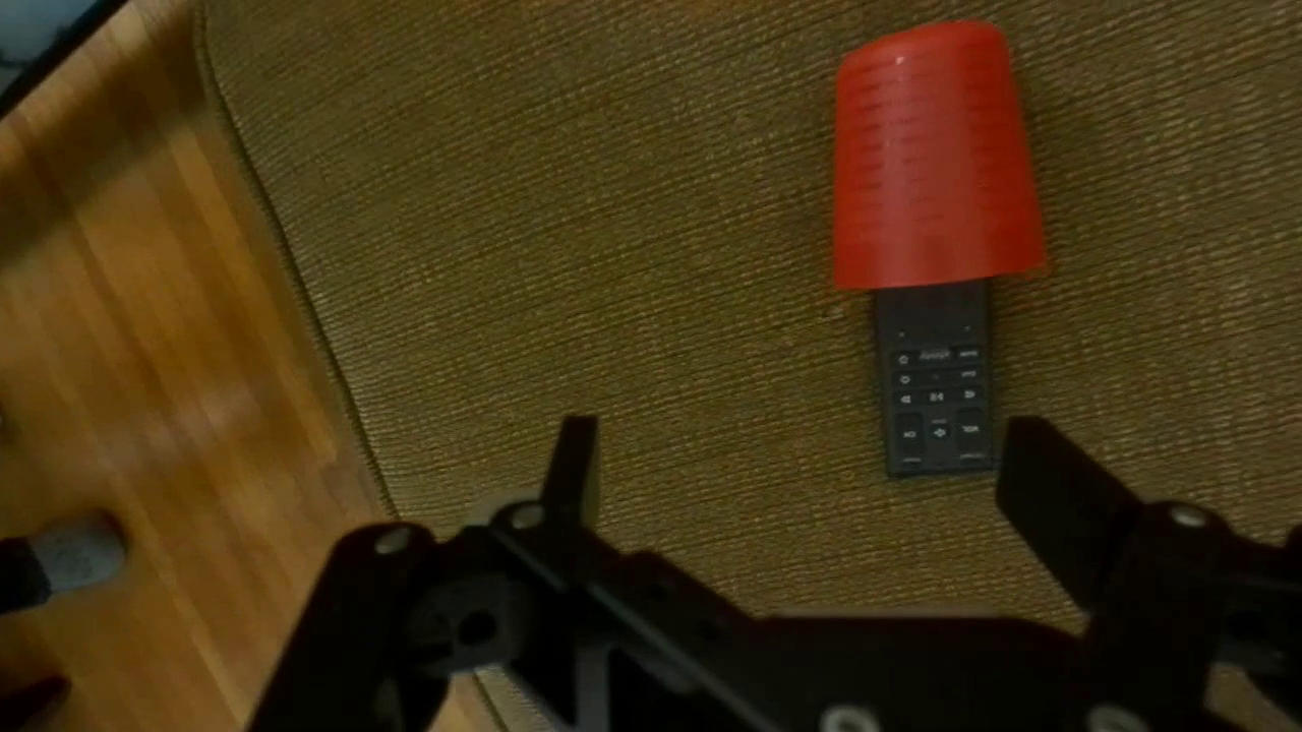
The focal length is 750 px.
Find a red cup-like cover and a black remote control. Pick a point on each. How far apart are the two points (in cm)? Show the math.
Red cup-like cover: at (938, 206), depth ≈ 25.2 cm
Black remote control: at (933, 318), depth ≈ 30.4 cm
Gap in the image plane ≈ 3.8 cm
Depth gap = 30.4 - 25.2 = 5.2 cm
Total distance = √(gap in the image plane² + depth gap²) = √(3.8² + 5.2²) = 6.4 cm
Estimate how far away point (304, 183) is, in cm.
37.2
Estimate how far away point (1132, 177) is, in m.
0.288
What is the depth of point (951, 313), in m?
0.302
